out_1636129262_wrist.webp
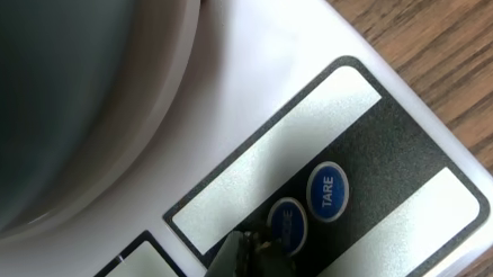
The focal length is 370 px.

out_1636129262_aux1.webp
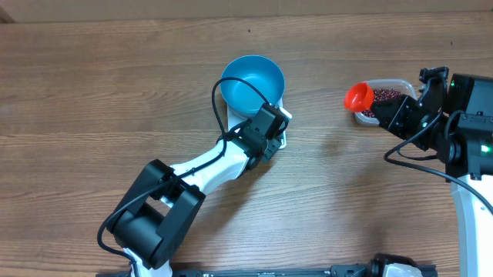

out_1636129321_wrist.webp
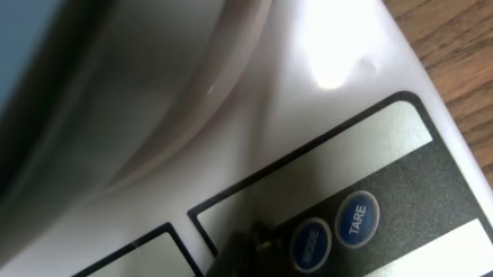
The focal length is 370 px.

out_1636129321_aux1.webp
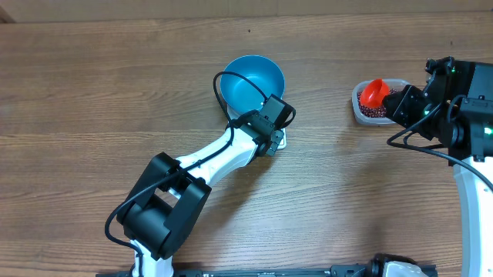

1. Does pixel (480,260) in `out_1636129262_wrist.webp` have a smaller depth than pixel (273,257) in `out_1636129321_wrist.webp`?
no
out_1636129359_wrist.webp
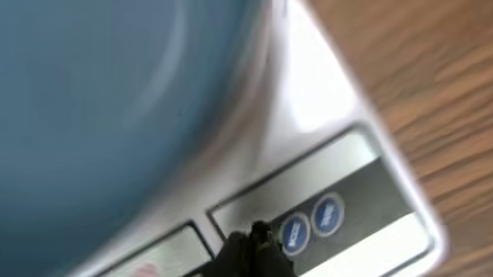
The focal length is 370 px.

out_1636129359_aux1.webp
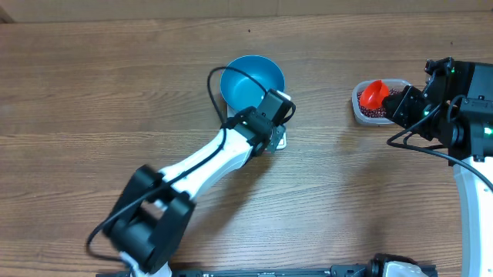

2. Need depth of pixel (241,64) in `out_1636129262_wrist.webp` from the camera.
9.9 centimetres
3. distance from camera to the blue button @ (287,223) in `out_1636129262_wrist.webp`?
9.8 centimetres
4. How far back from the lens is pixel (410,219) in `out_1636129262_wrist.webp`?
9.4 centimetres
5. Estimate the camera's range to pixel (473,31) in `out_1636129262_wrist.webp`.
10.8 centimetres
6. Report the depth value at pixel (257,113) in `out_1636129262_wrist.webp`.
9.8 centimetres
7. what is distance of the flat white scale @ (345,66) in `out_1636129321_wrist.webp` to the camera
9.3 centimetres
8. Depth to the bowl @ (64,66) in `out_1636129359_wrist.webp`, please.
12.5 centimetres
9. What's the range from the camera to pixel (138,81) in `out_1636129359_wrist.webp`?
12.3 centimetres
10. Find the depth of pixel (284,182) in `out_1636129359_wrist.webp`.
13.7 centimetres
